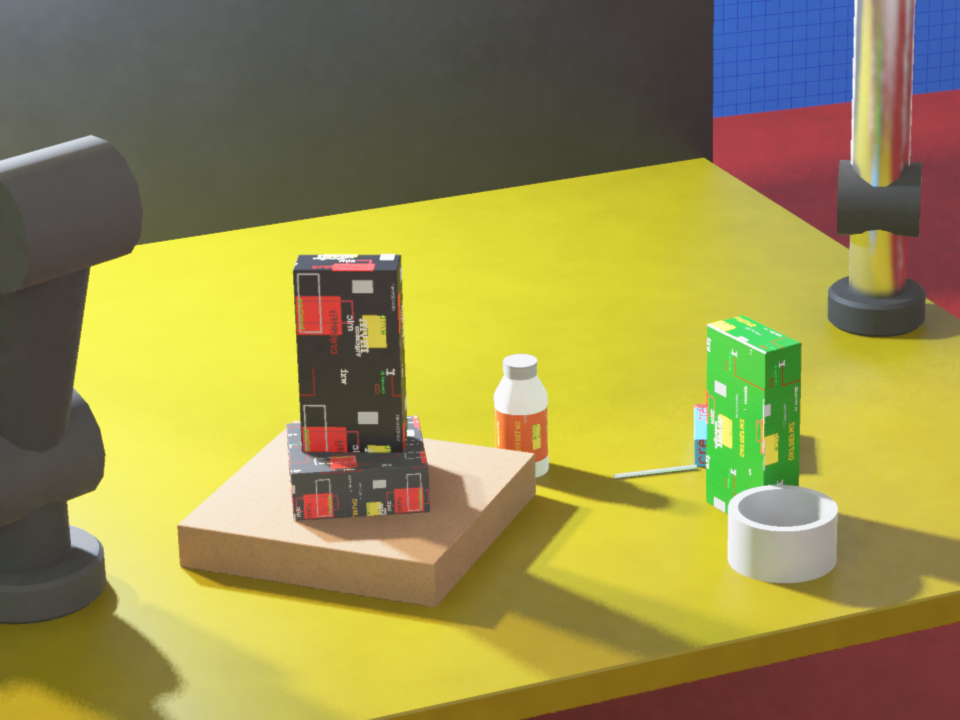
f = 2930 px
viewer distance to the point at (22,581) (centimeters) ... 240
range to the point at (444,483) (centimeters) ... 255
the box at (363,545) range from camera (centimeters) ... 244
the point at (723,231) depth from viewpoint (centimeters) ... 325
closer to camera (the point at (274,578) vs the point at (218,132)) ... point at (274,578)
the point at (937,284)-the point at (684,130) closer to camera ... point at (684,130)
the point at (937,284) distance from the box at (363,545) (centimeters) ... 249
